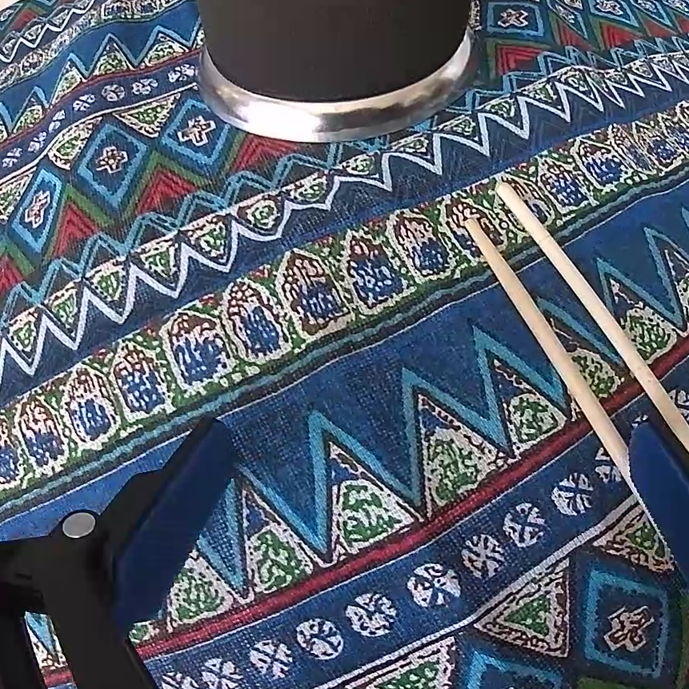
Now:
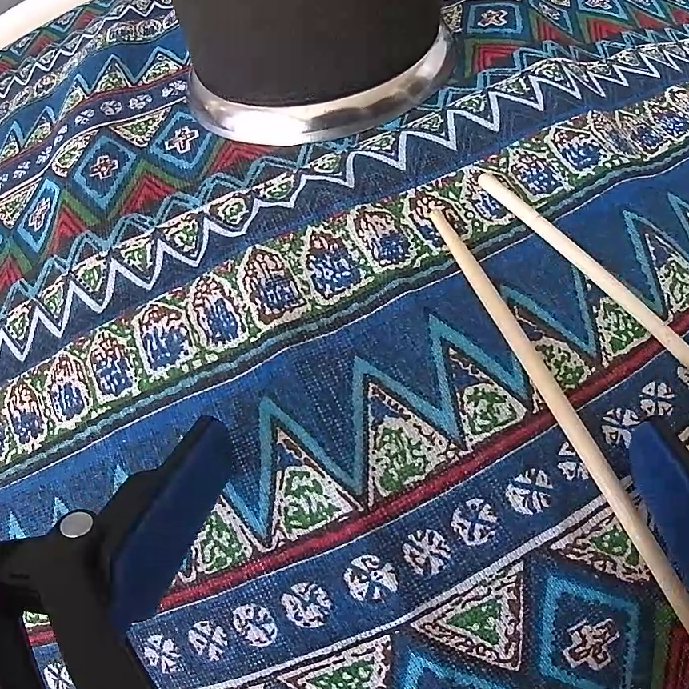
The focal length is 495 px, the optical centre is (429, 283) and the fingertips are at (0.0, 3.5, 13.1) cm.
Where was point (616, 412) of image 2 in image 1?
[643, 419]
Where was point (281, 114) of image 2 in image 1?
[307, 110]
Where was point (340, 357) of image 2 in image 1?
[388, 368]
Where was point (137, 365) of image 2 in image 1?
[169, 379]
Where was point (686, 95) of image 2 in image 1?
out of view
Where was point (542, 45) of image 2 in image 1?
[565, 50]
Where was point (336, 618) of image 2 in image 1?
[401, 624]
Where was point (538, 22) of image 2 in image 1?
[557, 25]
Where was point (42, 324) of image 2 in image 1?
[52, 334]
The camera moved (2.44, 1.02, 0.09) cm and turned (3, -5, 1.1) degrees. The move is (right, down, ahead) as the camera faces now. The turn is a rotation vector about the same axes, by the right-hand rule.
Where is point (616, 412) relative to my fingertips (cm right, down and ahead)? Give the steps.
In image 1: (643, 419)
Lens distortion: too large to triangulate
Estimated depth ≈ 11.9 cm
Right of the camera ≈ 4.9 cm
Down from the camera ≈ 3.3 cm
Offset = (right, down, depth) - fingertips = (4.9, 3.3, 11.9) - (0.0, 3.5, 13.1) = (4.9, -0.2, -1.2) cm
If I closed now, would that point be between the fingertips? maybe
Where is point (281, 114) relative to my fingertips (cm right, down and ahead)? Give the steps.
In image 1: (307, 110)
Lens distortion: large, but it mostly cancels out here
Without the rotation = (307, 110) rotated by (-3, 5, -1.1) degrees = (351, 143)
Disparity in x = 351 - 281 = 70 px
Pixels from centre = 351 - 429 = -78 px
Depth = (focal length × move right - pixels from centre × move ahead) / disparity = (495 × 2.44 - (-78) × 0.09) / 70 = (1207.8 - (-7.02)) / 70 = 1214.82 / 70 = 17.4 cm
Right of the camera ≈ -5.6 cm
Down from the camera ≈ -6.4 cm
Offset = (right, down, depth) - fingertips = (-5.6, -6.4, 17.4) - (0.0, 3.5, 13.1) = (-5.6, -9.9, 4.3) cm
If I closed now, would that point be between the fingertips? no
